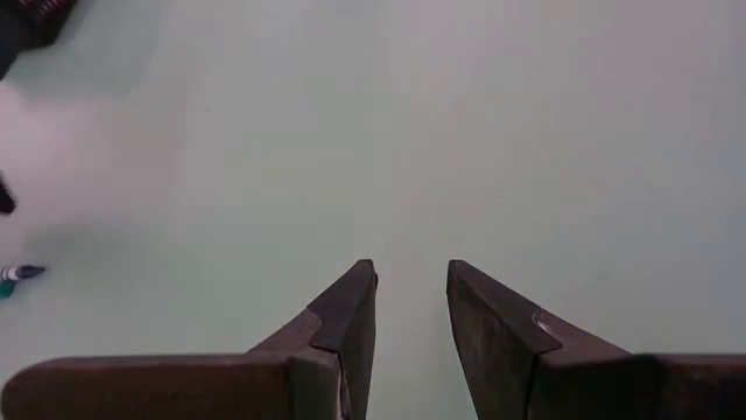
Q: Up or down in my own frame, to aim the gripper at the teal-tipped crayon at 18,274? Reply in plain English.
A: Move the gripper down.
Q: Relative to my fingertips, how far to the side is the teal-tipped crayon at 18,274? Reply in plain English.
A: My estimate is 232 mm left.
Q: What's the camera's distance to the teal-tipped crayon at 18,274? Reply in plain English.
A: About 231 mm from the camera.
